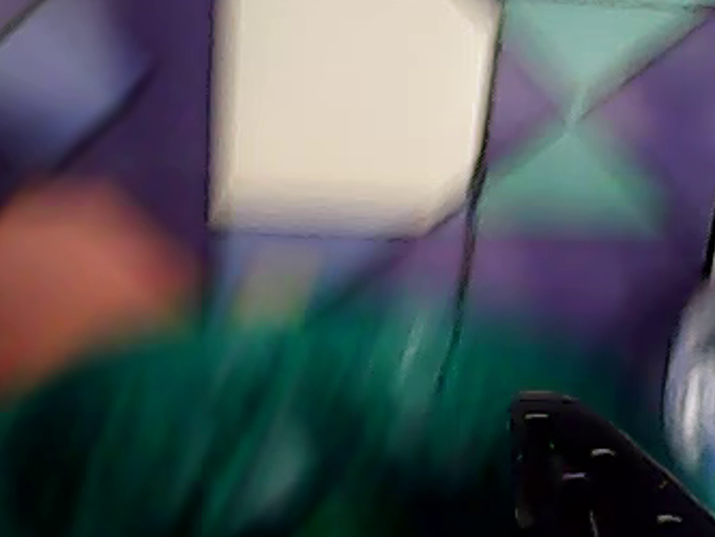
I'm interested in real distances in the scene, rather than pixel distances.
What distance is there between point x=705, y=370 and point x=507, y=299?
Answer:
~4.9 centimetres
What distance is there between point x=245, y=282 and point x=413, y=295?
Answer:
~3.8 centimetres
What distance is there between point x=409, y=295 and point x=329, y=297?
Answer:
~1.8 centimetres
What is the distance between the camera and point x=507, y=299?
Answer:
~32.1 centimetres
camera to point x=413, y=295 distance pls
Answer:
~31.9 centimetres
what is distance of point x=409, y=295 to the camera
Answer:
~31.9 centimetres
